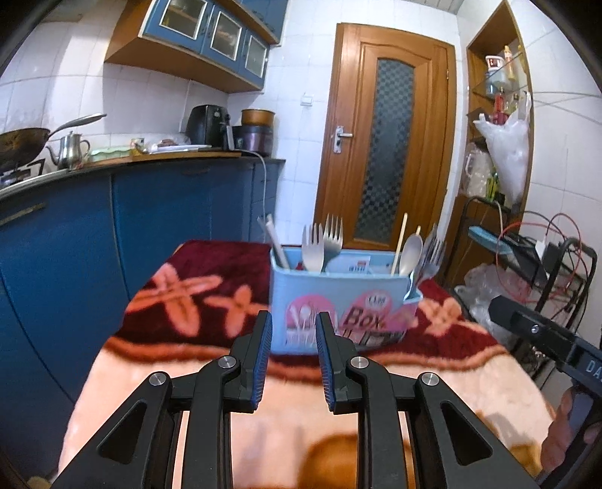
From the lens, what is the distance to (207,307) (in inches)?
11.82

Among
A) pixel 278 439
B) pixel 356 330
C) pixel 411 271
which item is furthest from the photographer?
pixel 411 271

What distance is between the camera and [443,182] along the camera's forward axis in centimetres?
124.1

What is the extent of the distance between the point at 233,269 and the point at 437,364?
0.360m

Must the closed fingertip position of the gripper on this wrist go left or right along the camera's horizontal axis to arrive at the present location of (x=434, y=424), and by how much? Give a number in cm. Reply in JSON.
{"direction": "right", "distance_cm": 3.9}

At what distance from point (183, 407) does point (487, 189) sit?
4.531 ft

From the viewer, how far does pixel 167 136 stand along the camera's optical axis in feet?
3.491

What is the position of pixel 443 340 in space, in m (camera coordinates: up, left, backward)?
(-0.122, -0.217, -0.275)

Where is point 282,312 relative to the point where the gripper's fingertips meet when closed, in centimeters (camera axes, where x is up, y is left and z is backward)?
(-2.0, 1.3, -10.0)

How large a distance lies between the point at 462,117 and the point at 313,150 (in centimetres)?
108.3

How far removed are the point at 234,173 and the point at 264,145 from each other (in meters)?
0.451

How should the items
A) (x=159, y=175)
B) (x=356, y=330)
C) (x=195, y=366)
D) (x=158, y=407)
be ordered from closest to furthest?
(x=158, y=407)
(x=195, y=366)
(x=356, y=330)
(x=159, y=175)

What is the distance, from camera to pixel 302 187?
156.6 cm

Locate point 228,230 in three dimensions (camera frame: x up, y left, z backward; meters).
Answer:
(0.135, 0.335, -1.121)

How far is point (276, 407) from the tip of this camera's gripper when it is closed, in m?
0.116

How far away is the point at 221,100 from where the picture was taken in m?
1.376

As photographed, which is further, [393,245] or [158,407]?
[393,245]

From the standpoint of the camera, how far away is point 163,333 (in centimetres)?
24.2

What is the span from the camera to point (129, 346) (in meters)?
0.207

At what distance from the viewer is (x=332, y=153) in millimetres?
1331

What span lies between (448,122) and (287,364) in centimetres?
164.4

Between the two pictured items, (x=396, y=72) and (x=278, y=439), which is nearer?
(x=278, y=439)

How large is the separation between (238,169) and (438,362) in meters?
1.095

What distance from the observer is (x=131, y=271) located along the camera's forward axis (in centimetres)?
59.2

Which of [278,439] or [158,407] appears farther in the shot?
[278,439]

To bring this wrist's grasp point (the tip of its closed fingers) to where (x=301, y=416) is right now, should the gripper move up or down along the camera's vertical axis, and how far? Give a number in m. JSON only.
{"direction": "down", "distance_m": 0.108}

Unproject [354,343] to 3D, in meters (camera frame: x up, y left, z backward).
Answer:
(-0.101, -0.070, -0.257)
